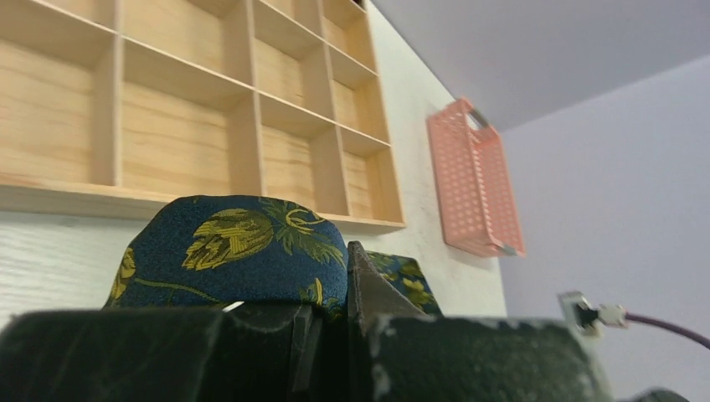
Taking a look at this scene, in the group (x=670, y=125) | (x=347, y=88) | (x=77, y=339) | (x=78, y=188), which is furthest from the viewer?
(x=670, y=125)

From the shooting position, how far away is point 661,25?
70.4 centimetres

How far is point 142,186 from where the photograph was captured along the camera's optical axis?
0.885 feet

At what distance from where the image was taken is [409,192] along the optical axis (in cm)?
60.4

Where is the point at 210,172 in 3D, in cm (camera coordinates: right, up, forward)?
(-12.5, 2.9, 31.8)

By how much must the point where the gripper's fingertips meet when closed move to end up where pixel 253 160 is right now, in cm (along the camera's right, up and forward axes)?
(-8.0, 5.6, 16.1)

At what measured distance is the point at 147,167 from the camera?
0.276 meters

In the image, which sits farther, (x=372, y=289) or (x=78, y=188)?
(x=78, y=188)

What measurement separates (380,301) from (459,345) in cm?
5.3

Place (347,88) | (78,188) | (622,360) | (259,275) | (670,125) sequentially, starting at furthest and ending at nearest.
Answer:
1. (670,125)
2. (622,360)
3. (347,88)
4. (78,188)
5. (259,275)

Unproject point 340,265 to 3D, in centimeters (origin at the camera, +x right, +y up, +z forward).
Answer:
(-0.3, -1.7, 10.0)

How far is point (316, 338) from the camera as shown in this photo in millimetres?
76

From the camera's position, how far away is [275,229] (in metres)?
0.095

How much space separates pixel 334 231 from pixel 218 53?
0.325 metres

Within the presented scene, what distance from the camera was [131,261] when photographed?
8.9 cm

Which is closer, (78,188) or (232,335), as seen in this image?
(232,335)

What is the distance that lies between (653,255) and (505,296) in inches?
12.04

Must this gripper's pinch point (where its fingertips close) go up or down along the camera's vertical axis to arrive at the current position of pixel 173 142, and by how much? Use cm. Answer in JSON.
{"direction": "up", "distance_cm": 6.9}

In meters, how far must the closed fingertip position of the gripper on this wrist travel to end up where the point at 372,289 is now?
0.059

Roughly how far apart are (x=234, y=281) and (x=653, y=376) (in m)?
0.869

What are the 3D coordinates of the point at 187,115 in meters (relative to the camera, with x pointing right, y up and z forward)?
(-0.144, 0.079, 0.314)

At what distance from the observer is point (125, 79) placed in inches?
10.94

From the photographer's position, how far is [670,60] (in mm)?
781

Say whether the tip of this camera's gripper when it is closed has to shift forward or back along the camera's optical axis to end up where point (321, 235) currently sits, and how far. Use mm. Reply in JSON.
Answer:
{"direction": "back", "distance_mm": 48}

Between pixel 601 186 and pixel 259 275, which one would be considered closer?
pixel 259 275

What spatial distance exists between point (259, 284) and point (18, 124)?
0.241m

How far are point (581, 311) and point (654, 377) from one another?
487 mm
